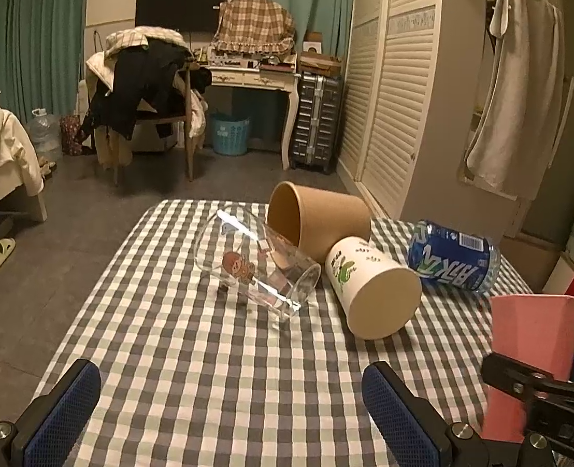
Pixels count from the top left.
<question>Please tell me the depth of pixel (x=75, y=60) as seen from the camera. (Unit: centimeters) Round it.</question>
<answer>217</answer>
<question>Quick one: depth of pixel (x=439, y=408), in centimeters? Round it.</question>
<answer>20</answer>
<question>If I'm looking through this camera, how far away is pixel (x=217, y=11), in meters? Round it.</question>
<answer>2.01</answer>
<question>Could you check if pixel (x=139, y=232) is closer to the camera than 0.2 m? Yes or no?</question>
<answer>no</answer>
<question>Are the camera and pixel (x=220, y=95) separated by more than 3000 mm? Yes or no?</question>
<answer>no</answer>
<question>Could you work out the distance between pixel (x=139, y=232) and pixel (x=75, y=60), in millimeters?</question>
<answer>2993</answer>
